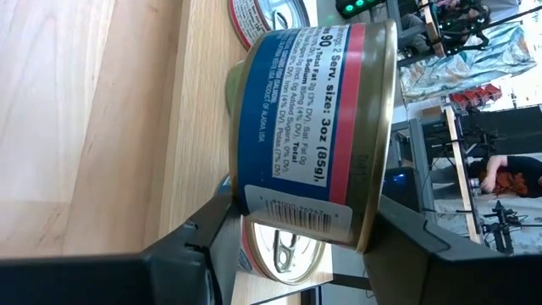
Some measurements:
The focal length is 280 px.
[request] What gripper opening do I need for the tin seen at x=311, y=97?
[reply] That'd be about 4.6 centimetres.
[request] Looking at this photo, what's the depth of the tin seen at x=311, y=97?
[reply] The camera is 7.6 centimetres from the tin seen at x=311, y=97.
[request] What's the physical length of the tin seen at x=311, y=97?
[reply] 6.6 centimetres or so.
